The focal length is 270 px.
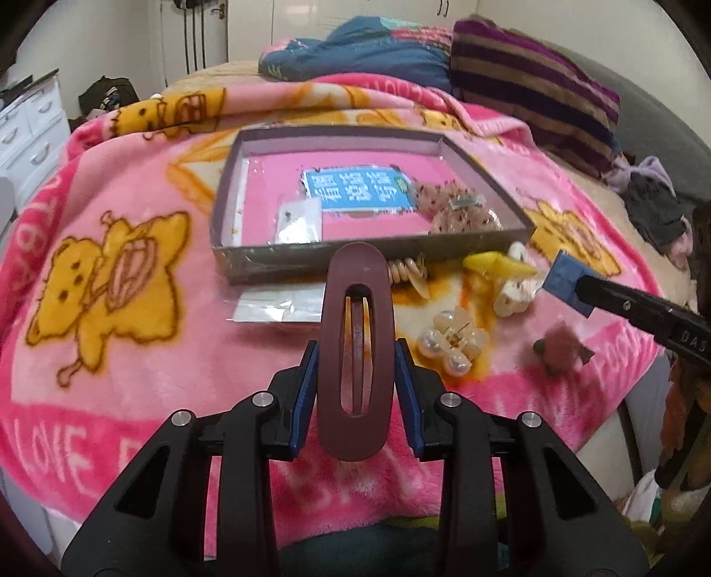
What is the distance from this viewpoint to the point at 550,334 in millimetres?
183

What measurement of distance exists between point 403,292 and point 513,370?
113 millimetres

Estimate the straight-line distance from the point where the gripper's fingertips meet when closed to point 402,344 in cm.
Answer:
2.8

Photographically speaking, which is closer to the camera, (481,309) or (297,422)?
(297,422)

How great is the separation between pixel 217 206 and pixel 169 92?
93.8 centimetres

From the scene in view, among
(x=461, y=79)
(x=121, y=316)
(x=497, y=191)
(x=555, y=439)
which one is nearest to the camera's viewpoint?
(x=555, y=439)

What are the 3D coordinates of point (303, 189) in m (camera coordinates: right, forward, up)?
(-0.055, 0.277, 0.100)

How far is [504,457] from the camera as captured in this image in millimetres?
63

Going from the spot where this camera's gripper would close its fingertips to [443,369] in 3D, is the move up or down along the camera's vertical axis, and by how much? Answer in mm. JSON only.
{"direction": "down", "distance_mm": 25}

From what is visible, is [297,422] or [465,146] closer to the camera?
[297,422]

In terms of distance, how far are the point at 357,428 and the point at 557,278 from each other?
0.15 meters

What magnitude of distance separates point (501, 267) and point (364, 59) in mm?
626

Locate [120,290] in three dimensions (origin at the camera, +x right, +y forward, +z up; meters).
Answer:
(-0.202, 0.171, -0.007)

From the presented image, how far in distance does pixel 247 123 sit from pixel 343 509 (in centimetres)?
52.6

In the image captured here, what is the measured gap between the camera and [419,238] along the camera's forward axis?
0.20 meters

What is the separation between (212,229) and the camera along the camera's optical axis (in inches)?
6.98

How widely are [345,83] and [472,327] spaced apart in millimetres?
541

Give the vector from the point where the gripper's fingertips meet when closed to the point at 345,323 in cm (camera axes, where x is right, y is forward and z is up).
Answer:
(-0.4, 0.1, 1.5)

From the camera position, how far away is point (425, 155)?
38.1cm

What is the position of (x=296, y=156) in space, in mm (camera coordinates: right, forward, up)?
(-77, 326, 166)

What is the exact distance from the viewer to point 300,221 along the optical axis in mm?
226

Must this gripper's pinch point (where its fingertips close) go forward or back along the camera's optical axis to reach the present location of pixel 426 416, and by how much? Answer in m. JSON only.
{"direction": "back", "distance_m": 0.056}

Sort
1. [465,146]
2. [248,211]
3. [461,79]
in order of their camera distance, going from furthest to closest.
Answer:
[461,79] → [465,146] → [248,211]

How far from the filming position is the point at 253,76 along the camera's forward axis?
29.81 inches

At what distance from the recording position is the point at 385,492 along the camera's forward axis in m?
0.12

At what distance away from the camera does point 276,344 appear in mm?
172

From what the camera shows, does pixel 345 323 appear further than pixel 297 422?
Yes
